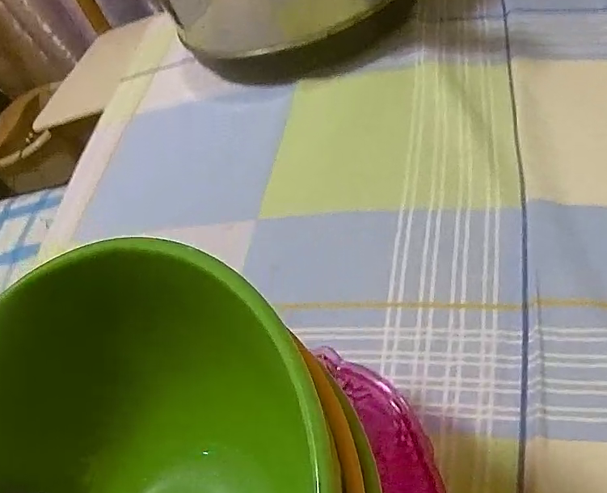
Q: does the camera sit more than 11 centimetres from point (592, 410)
A: Yes.
Q: how far away is point (73, 201) from point (142, 460)
Report lengths in centimeters. Number only.
A: 39.4
Q: I wonder if point (83, 345) is further away from the camera than point (347, 83).
A: No.
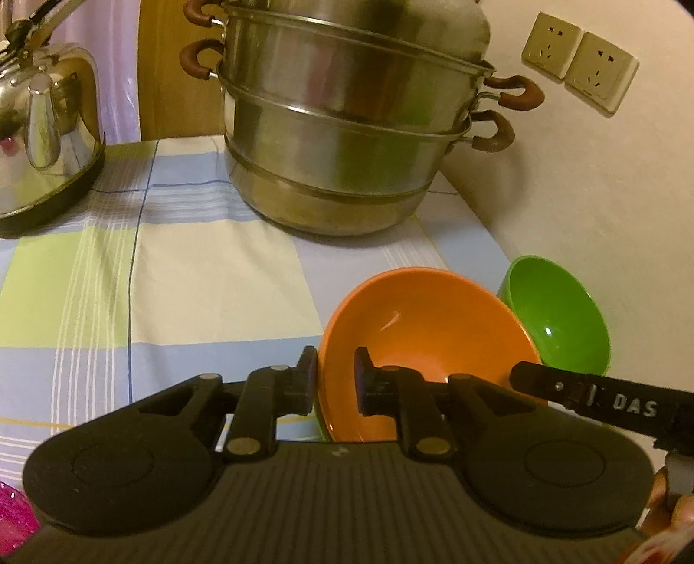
Q: does the camera sit more than 58 centimetres from point (197, 90)
A: No.
Q: how far away is point (436, 169) from point (286, 240)
Report lengths in centimeters. Number only.
A: 17.5
Q: I wonder if point (594, 280) is further away from the camera than point (133, 64).
A: No.
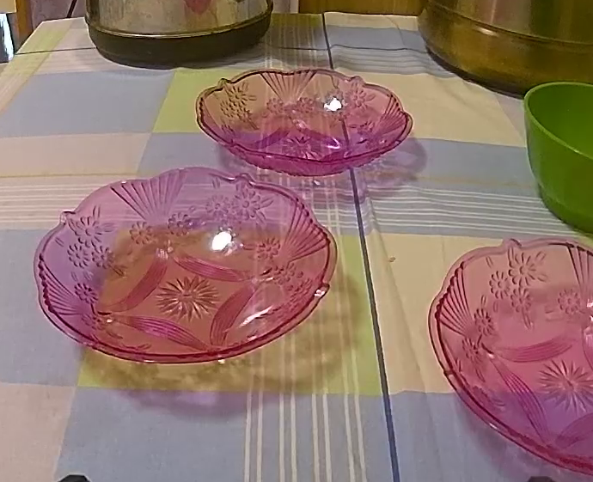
Q: does the camera sit more than 90 centimetres from point (226, 303)
A: No.
Q: how far away is point (175, 172) from point (260, 64)
Report lengths in centimeters. Number only.
A: 29.8
Q: I wonder if point (107, 17) is further away from the camera than point (391, 268).
A: Yes.
